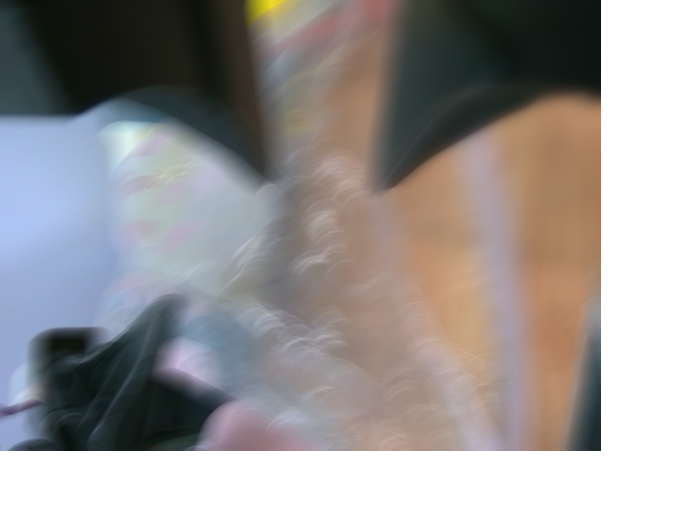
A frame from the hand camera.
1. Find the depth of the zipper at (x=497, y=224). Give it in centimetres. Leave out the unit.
28.9
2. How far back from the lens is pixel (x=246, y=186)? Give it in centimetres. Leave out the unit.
22.6
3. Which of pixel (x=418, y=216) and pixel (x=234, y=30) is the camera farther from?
pixel (x=418, y=216)
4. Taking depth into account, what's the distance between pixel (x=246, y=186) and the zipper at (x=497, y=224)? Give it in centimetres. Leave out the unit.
18.7
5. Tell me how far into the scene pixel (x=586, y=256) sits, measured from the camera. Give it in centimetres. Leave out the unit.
24.3
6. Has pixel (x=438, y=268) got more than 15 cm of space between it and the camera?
Yes
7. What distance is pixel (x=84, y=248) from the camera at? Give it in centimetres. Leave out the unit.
72.9
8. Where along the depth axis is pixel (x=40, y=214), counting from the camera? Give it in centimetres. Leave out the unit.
69.2
